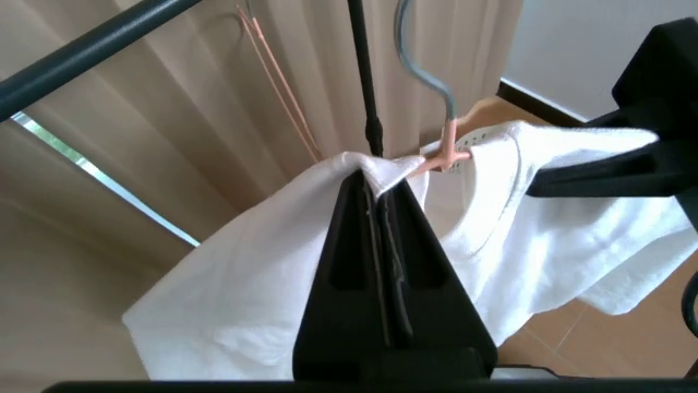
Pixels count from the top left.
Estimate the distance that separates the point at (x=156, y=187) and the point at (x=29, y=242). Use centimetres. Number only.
20.3
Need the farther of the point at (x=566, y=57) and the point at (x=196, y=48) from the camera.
point at (x=566, y=57)
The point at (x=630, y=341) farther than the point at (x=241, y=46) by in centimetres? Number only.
48.6
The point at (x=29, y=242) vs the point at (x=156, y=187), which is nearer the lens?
point at (x=29, y=242)
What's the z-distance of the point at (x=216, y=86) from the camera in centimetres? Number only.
65.3
